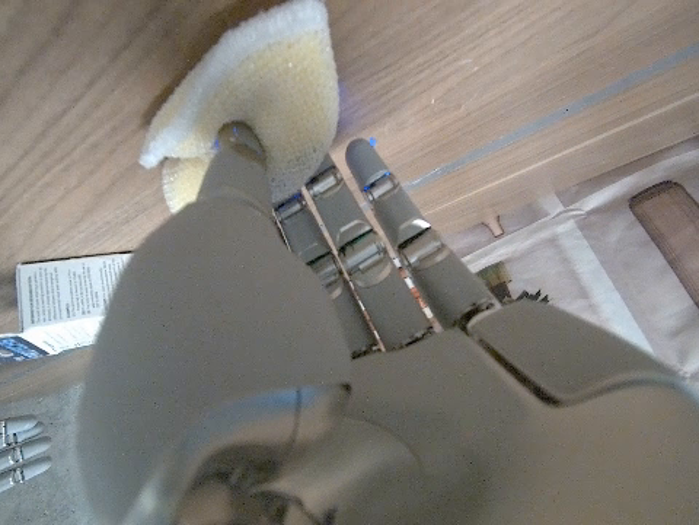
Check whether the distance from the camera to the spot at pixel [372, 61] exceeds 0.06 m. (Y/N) Y
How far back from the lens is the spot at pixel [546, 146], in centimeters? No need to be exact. 30 cm
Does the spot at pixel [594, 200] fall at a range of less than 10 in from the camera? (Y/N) N
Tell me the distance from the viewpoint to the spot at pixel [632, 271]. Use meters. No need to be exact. 0.43 m
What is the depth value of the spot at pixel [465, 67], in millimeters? 158 mm
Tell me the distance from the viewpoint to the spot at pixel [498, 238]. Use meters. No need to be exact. 0.49 m
